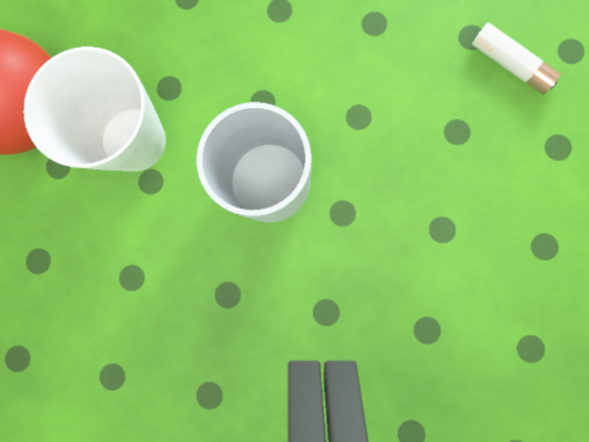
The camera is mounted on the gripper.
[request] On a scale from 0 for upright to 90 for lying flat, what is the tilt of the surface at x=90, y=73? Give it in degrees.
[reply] Around 8°
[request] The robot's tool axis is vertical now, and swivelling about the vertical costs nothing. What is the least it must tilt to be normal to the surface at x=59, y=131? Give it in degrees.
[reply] Around 81°
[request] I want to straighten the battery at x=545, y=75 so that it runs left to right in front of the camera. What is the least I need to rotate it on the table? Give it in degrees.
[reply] Around 38°
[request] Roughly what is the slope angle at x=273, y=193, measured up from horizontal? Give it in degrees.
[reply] Around 0°
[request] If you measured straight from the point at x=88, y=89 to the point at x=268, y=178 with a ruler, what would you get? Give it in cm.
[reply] Around 10.7 cm
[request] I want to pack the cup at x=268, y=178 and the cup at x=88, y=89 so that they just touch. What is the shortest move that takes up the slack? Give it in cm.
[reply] Around 2.9 cm
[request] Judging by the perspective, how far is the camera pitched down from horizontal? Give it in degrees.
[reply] Around 83°
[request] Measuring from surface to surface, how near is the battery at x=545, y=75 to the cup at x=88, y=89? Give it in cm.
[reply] Around 18.2 cm
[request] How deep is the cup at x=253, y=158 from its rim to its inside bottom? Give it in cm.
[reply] Around 6.3 cm
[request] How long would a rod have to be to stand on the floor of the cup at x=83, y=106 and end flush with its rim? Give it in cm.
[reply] Around 6.4 cm
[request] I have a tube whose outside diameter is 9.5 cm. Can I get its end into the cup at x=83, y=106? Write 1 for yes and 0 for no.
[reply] 0
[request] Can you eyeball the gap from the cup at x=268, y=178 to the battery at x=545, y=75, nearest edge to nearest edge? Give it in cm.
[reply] Around 11.6 cm
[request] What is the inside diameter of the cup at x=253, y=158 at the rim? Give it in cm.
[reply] Around 4.8 cm
